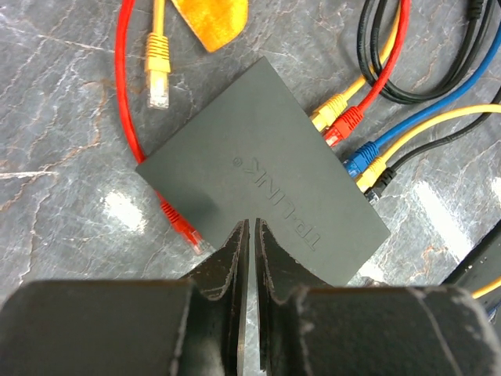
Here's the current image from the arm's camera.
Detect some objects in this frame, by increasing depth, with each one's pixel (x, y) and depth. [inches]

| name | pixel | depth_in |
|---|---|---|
| yellow ethernet cable | [157, 67] | 7.1 |
| orange cloth | [215, 23] | 7.4 |
| red ethernet cable | [176, 220] | 7.9 |
| yellow ethernet cable | [322, 117] | 8.2 |
| red ethernet cable | [341, 128] | 8.3 |
| blue ethernet cable | [358, 161] | 8.7 |
| yellow ethernet cable | [365, 180] | 8.9 |
| black cable | [446, 140] | 9.7 |
| black cable | [463, 60] | 10.0 |

